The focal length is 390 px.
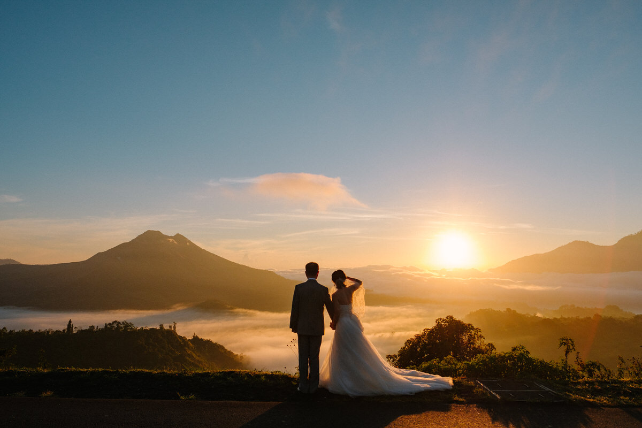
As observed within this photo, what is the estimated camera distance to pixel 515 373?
8.88 metres

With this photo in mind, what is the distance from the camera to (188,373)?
8.29m

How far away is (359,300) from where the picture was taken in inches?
334

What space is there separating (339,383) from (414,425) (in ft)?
6.06

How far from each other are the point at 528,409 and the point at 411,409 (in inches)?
75.5

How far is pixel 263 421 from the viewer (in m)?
5.71

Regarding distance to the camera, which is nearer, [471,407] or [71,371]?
[471,407]

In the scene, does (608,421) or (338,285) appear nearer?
(608,421)

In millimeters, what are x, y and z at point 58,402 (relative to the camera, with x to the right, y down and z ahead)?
(-4258, 3051, 6371)

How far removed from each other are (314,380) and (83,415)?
3638 mm

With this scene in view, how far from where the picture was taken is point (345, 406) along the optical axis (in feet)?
21.1

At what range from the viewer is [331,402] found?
21.8ft

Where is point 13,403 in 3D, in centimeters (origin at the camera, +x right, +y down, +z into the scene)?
(-493, 303, 628)

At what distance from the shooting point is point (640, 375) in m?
9.21

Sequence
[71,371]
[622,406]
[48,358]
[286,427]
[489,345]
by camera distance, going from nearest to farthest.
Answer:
[286,427] → [622,406] → [71,371] → [489,345] → [48,358]

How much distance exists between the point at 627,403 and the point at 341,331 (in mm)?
4958

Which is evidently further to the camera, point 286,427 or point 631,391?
point 631,391

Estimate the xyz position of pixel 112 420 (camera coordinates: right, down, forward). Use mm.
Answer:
(-3016, 2985, 5684)

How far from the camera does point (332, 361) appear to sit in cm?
761

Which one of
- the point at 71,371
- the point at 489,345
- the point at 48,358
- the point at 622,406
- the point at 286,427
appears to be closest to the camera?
the point at 286,427

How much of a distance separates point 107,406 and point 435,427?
509 cm

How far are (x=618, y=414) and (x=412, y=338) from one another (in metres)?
22.9

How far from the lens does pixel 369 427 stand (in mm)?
5520
